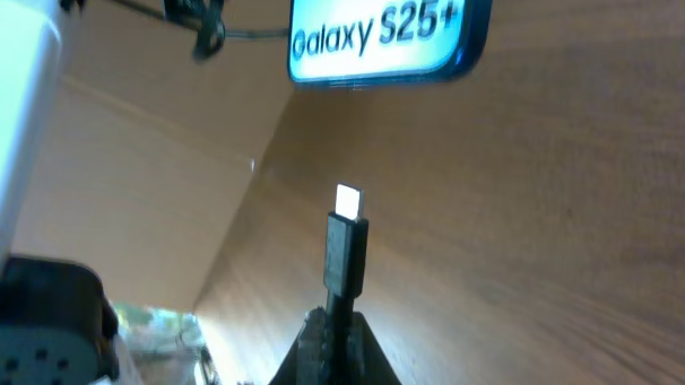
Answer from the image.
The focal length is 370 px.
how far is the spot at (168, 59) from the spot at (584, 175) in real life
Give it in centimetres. approximately 75.0 cm
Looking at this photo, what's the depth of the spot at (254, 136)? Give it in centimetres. approximately 85.9 cm
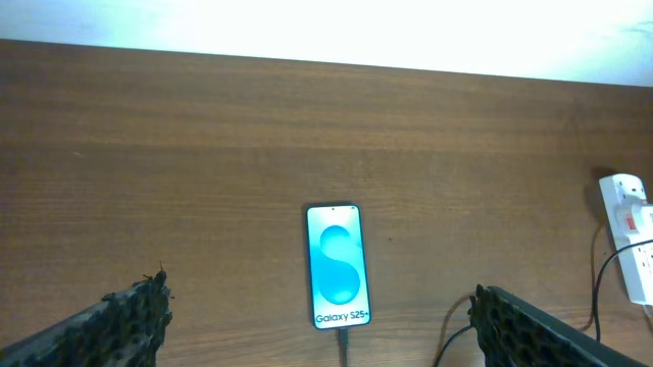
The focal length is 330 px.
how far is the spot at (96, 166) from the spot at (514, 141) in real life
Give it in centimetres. approximately 63.9 cm
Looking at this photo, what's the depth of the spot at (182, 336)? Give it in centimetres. approximately 39.2 cm
